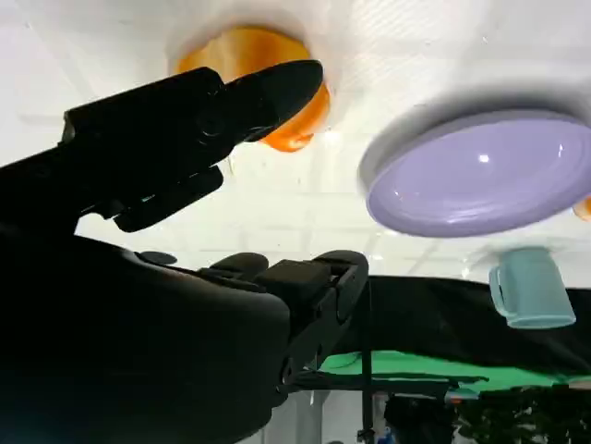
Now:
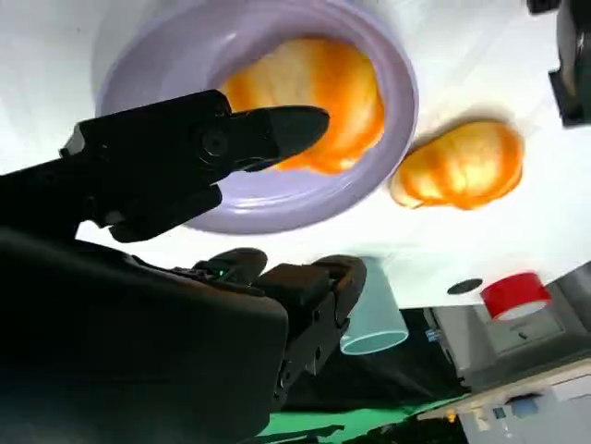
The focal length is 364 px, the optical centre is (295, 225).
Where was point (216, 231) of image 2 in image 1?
[421, 235]
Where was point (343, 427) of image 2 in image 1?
[488, 379]
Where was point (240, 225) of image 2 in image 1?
[439, 230]
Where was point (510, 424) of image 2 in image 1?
out of view
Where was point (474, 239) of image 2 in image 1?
out of view
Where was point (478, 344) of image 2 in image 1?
out of view
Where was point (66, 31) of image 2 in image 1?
[359, 135]
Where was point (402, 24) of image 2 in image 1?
out of view
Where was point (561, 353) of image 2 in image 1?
out of view
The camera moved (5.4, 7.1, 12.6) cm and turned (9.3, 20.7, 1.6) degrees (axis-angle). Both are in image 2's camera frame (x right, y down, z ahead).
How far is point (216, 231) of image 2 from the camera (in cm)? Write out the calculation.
Match in image 1: (421, 235)
Lens distortion: small
With the camera's turn undone = (421, 235) rotated by (-9.3, -20.7, -1.6) degrees = (286, 292)
Shift in x = 286 − 216 = 70 px
Pixels from centre = 286 − 295 = -9 px
Depth = (focal length × move right − pixels from centre × move ahead) ÷ shift = (364 × 5.4 − (-9) × 12.6) ÷ 70 = (1965.6 − (-113.4)) ÷ 70 = 2079 ÷ 70 = 29.7 cm
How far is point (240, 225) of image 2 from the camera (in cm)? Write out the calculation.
Match in image 1: (439, 230)
Lens distortion: small
With the camera's turn undone = (439, 230) rotated by (-9.3, -20.7, -1.6) degrees = (302, 286)
Shift in x = 302 − 240 = 62 px
Pixels from centre = 302 − 295 = 7 px
Depth = (focal length × move right − pixels from centre × move ahead) ÷ shift = (364 × 5.4 − 7 × 12.6) ÷ 62 = (1965.6 − 88.2) ÷ 62 = 1877.4 ÷ 62 = 30.3 cm
